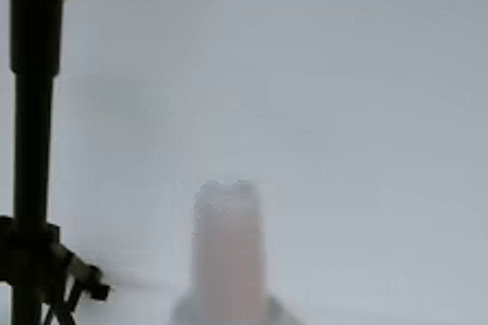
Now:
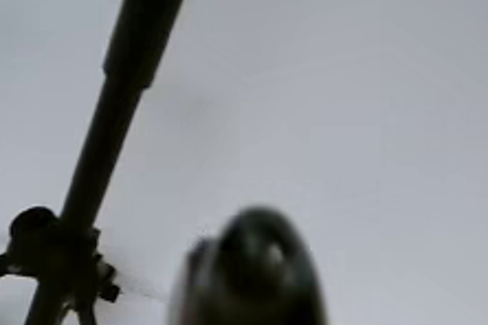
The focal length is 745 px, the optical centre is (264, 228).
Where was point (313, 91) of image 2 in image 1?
[237, 55]
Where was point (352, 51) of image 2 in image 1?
[263, 8]
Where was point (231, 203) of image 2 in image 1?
[189, 181]
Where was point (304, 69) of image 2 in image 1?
[223, 36]
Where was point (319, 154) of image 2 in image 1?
[259, 114]
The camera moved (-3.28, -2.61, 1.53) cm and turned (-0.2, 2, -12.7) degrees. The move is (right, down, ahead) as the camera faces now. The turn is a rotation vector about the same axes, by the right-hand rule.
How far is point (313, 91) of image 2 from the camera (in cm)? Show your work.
Match in image 1: (237, 55)
Lens distortion: small
Without the rotation = (237, 55) rotated by (0.2, -2, 12.7) degrees = (250, 48)
Parallax in x = 250 - 313 = -63 px
Pixels from centre = 250 - 264 = -14 px
Depth = (focal length × move right - pixels from centre × move ahead) / parallax = (745 × (-3.28) - (-14) × 1.53) / (-63) = (-2443.6 - (-21.42)) / (-63) = -2422.18 / (-63) = 38.4 cm
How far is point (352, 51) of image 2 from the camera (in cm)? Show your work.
Match in image 1: (263, 8)
Lens distortion: small
Without the rotation = (263, 8) rotated by (0.2, -2, 12.7) degrees = (286, 8)
Parallax in x = 286 - 352 = -66 px
Pixels from centre = 286 - 264 = 22 px
Depth = (focal length × move right - pixels from centre × move ahead) / parallax = (745 × (-3.28) - 22 × 1.53) / (-66) = (-2443.6 - 33.66) / (-66) = -2477.26 / (-66) = 37.5 cm
